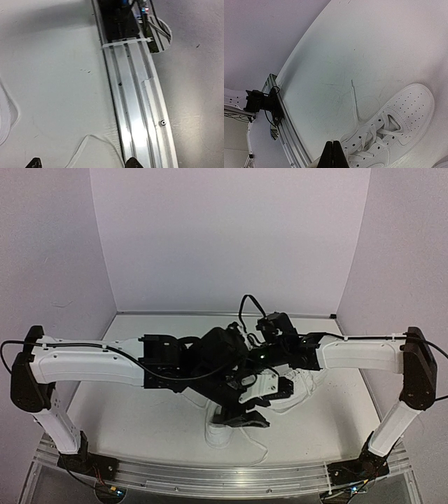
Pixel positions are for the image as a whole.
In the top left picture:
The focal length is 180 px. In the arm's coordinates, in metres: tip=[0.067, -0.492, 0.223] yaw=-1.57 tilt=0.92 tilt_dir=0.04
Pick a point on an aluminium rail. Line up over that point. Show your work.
Aluminium rail: pixel (134, 102)
Where the gripper would land: (94, 160)
Gap right in the picture ≈ 0.072 m
Gap up in the picture ≈ 0.099 m
Picture right, in the arm's axes = (cos(yaw), sin(yaw)) = (cos(-1.57), sin(-1.57)) = (0.001, -1.000)
Picture up, in the arm's axes = (-sin(yaw), cos(yaw)) = (1.000, 0.001)
Move = gap right * picture right + gap up * picture up = 0.072 * (0.001, -1.000) + 0.099 * (1.000, 0.001) = (0.099, -0.072) m
Target = tip + move = (0.067, -0.492) + (0.099, -0.072) = (0.166, -0.564) m
Length of the move = sqrt(0.099^2 + (-0.072)^2) = 0.122 m
Lined up already (within 0.02 m)? 0.122 >= 0.02, so no
